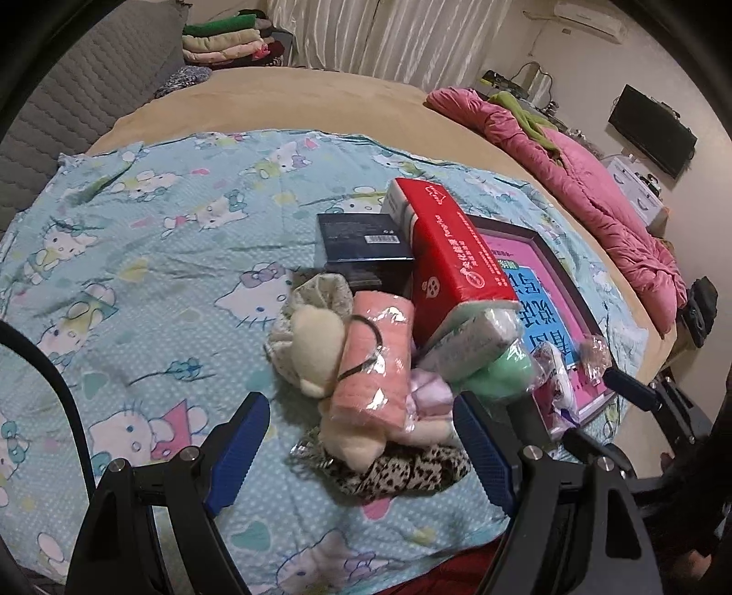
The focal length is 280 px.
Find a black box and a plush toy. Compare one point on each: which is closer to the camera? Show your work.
Black box: at (364, 246), depth ≈ 22.6 cm
Plush toy: at (319, 329), depth ≈ 18.5 cm
Depths: 18.5 < 22.6
Closer: plush toy
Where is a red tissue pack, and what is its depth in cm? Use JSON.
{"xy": [458, 279], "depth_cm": 19.4}
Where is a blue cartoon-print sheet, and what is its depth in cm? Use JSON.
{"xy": [151, 269], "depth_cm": 22.6}
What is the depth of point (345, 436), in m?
0.15
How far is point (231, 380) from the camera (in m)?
0.19
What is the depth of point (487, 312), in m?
0.17
